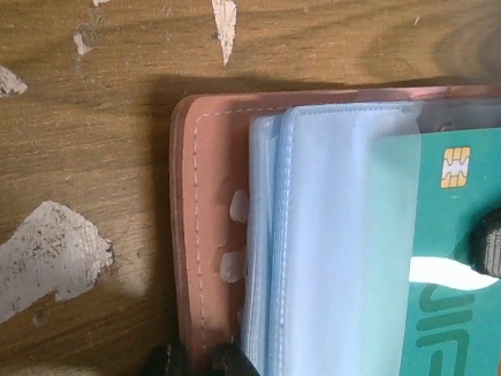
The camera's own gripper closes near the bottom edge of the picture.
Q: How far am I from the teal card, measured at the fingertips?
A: 93 mm.
